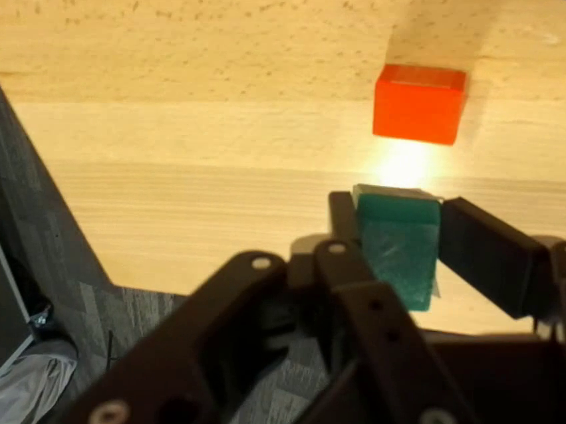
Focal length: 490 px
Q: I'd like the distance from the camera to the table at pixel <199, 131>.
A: 284 millimeters.
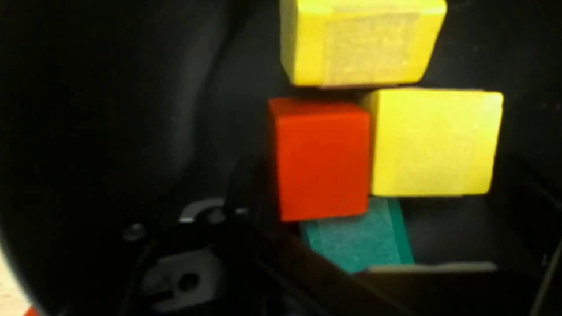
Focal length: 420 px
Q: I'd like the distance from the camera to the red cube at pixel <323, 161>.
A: 128 millimeters.
